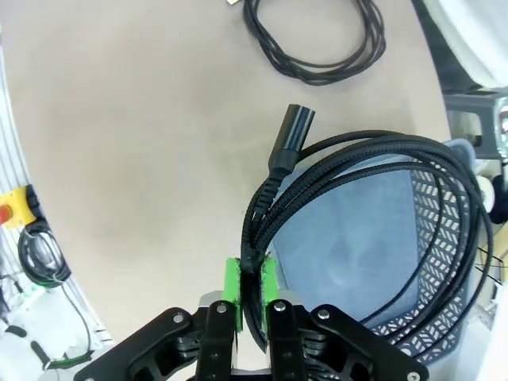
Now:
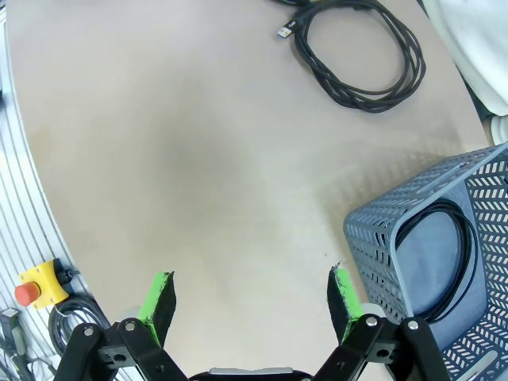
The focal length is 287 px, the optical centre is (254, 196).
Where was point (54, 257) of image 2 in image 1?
[28, 183]
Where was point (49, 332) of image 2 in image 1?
[18, 252]
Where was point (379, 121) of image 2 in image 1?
[321, 92]
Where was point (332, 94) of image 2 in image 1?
[275, 63]
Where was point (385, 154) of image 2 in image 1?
[321, 127]
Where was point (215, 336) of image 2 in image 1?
[140, 269]
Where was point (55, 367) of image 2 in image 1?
[21, 284]
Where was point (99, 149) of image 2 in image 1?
[61, 94]
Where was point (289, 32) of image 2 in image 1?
[237, 0]
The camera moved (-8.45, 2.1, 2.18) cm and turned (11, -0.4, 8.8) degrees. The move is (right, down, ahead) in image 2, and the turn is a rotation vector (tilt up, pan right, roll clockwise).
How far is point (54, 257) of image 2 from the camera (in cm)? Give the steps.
Match in image 1: (28, 183)
Lens distortion: too large to triangulate
Estimated depth ≈ 43.6 cm
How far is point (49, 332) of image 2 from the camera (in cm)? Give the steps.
Match in image 1: (18, 252)
Lens distortion: too large to triangulate
Estimated depth ≈ 41.6 cm
